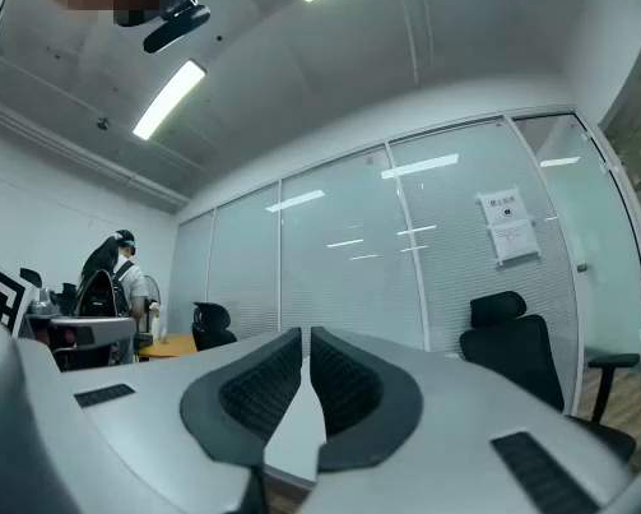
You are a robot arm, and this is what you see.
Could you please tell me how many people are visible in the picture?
One person
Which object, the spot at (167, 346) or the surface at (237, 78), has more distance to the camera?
The farther one is the surface at (237, 78).
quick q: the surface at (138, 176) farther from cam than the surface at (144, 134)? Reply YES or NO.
YES
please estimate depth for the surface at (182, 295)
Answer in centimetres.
Estimated at 252 centimetres.
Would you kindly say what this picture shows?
It shows an office-like room seen past the dark jaws of a gripper, with glass partitions, black chairs and a person standing on the left.
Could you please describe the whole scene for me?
The view is of an indoor room with white walls, a lit ceiling light and a long frosted glass partition with papers stuck on it. Black office chairs stand near the glass, and a person in a dark cap is at the left beside some furniture and equipment. A grey gripper with dark, textured jaws fills the foreground.
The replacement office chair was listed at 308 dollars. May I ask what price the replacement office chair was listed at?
It was listed at 308 dollars.
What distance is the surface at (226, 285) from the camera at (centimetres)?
Roughly 211 centimetres from the viewpoint.
